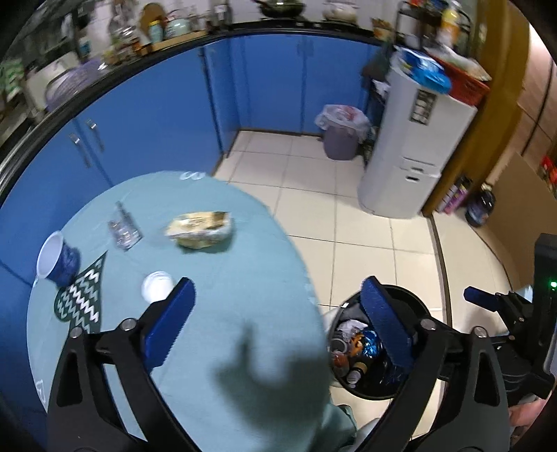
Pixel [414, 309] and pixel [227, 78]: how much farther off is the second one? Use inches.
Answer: 28.1
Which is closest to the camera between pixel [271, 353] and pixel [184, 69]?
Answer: pixel [271, 353]
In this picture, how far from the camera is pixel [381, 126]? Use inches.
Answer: 30.4
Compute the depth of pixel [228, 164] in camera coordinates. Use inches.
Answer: 50.1
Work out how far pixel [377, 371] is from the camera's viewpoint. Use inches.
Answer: 15.7
